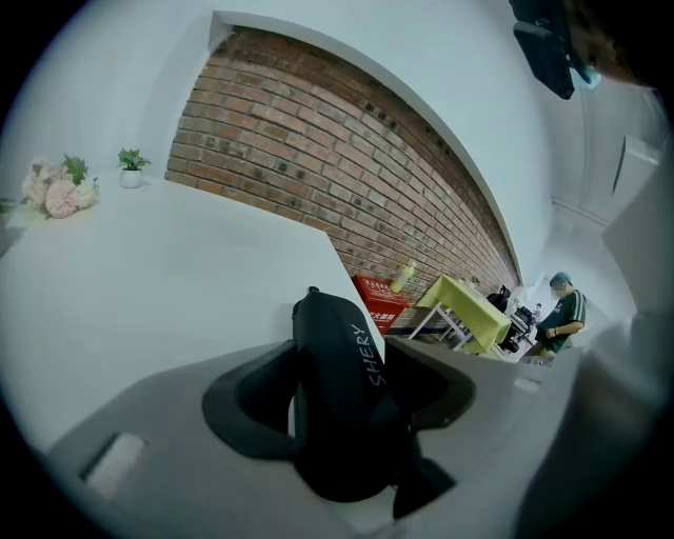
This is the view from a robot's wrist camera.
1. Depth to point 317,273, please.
0.283 meters
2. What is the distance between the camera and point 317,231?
0.516 meters
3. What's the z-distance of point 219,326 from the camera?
0.119 meters
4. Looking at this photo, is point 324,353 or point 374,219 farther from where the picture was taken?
point 374,219
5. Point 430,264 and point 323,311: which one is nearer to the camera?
point 323,311
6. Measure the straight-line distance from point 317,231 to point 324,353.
0.459 meters
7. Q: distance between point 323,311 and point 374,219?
0.760 meters
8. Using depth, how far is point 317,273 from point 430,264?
1.098 meters
